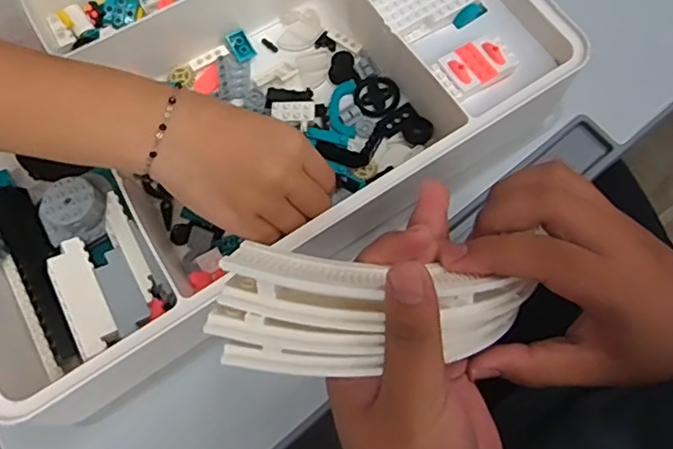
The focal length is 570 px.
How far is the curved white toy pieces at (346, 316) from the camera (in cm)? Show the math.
Opposite edges: (215, 299), (505, 333)
Real span ≈ 12.8 cm
Span in pixels = sqrt((505 - 215)^2 + (333 - 299)^2) = 292 px
Depth = focal length * real span / span in pixels = 570 * 12.8 / 292 = 25.0 cm
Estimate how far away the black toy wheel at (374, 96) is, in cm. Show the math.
Opposite edges: (352, 96), (400, 96)
Real span ≈ 3.8 cm
Span in pixels = 400 - 352 = 48 px
Depth = focal length * real span / span in pixels = 570 * 3.8 / 48 = 45.1 cm
